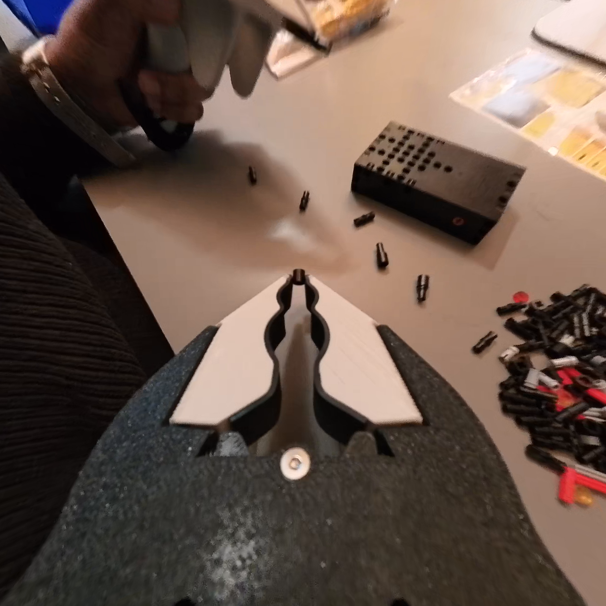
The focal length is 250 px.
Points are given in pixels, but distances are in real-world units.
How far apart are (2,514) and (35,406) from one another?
4.0cm

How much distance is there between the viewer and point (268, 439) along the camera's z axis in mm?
142

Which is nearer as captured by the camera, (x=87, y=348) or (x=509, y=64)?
(x=87, y=348)

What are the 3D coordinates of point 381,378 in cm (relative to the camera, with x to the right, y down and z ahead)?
(2.3, 2.2, 7.6)

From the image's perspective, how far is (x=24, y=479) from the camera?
0.105m

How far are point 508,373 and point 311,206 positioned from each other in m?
0.175

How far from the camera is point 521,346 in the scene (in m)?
0.150

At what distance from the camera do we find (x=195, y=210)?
21.2cm

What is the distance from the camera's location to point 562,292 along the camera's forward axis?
0.166 meters

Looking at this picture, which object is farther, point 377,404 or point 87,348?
point 87,348

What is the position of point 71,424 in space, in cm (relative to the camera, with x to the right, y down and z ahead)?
(-11.3, 6.0, 12.4)

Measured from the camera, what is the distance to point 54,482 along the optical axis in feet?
0.369

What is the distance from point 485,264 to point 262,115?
24.7 centimetres

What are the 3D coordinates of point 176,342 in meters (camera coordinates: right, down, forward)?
(-0.083, 0.026, 0.166)

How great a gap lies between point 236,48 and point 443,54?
0.831ft

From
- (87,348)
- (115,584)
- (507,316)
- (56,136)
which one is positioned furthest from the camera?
(56,136)

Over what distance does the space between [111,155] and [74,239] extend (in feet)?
0.284

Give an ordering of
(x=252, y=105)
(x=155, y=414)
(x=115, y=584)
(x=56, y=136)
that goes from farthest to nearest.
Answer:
1. (x=252, y=105)
2. (x=56, y=136)
3. (x=155, y=414)
4. (x=115, y=584)

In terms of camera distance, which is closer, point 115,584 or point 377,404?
point 115,584

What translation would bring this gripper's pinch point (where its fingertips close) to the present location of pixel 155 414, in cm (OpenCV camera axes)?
(-3.8, 4.3, -8.7)

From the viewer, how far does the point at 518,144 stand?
0.221m

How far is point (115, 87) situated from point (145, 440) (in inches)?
10.03

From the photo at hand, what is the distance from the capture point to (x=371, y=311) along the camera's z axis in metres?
0.169

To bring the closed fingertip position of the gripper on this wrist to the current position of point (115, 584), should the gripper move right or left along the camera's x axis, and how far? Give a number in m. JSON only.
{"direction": "left", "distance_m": 0.028}

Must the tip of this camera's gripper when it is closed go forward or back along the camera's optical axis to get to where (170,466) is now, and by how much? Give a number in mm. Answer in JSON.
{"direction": "back", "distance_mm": 97}

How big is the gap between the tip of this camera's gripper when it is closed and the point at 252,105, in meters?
0.227

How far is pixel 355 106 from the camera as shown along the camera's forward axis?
0.255m
